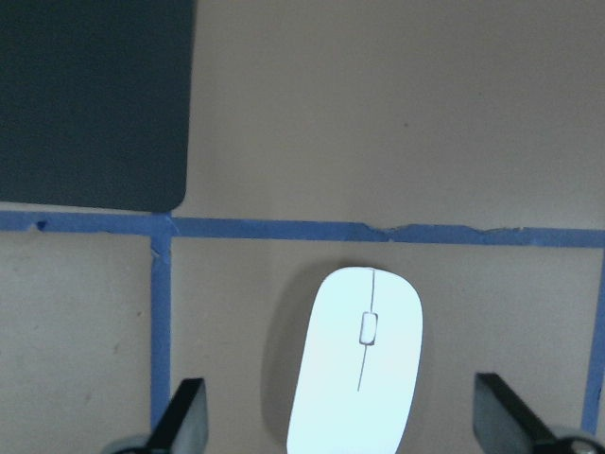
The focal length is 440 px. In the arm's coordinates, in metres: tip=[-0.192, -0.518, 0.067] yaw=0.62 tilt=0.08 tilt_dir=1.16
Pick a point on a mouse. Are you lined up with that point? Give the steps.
Mouse: pixel (360, 363)
Where the gripper would land: (322, 340)
Gap right in the picture ≈ 0.018 m
Gap up in the picture ≈ -0.011 m
Picture right, in the arm's axes = (cos(yaw), sin(yaw)) = (cos(0.62), sin(0.62)) = (0.814, 0.581)
Picture up, in the arm's axes = (-sin(yaw), cos(yaw)) = (-0.581, 0.814)
Move = gap right × picture right + gap up × picture up = 0.018 × (0.814, 0.581) + (-0.011) × (-0.581, 0.814) = (0.021, 0.002) m
New position = tip + move = (-0.192, -0.518) + (0.021, 0.002) = (-0.171, -0.516) m
Length of the move = √(0.021² + 0.002²) = 0.021 m
Lined up (within 0.02 m)? 0.021 ≥ 0.02, so no
